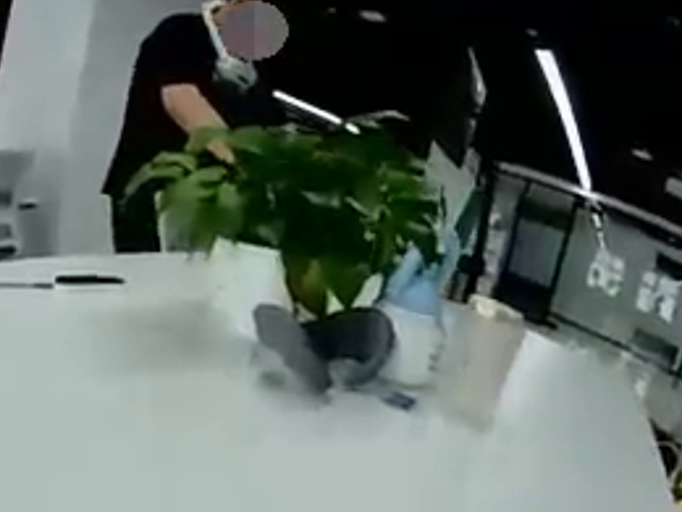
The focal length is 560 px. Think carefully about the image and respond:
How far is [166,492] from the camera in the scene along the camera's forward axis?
12.77 inches

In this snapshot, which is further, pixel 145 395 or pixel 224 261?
pixel 224 261

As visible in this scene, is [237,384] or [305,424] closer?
[305,424]

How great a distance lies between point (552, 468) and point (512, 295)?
6312 mm

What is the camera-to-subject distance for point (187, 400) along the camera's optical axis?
480 mm

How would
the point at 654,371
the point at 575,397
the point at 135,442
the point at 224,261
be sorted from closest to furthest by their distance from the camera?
the point at 135,442 → the point at 224,261 → the point at 575,397 → the point at 654,371

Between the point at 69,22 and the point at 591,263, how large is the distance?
5.825 metres

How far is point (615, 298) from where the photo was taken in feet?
20.308

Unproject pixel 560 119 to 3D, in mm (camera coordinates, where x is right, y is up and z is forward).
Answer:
(2080, 1430, 4943)

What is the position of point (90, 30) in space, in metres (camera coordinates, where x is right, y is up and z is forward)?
(-1.262, 1.386, 2.764)

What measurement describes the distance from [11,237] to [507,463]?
2559mm

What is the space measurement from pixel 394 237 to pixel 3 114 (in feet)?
11.414

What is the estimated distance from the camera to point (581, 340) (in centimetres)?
631.5

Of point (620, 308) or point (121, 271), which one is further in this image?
point (620, 308)

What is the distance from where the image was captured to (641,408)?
41.78 inches

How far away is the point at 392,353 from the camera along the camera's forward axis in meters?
0.654

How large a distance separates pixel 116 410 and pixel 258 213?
28.2 cm

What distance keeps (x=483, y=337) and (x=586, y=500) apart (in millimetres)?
209

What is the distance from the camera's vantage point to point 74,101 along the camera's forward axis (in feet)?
9.159

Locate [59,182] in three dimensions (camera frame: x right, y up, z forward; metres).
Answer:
(-1.515, 0.504, 2.840)

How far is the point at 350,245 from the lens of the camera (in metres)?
0.642

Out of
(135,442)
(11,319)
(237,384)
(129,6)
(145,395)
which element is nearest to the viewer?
(135,442)

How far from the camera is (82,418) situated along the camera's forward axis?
0.397 metres
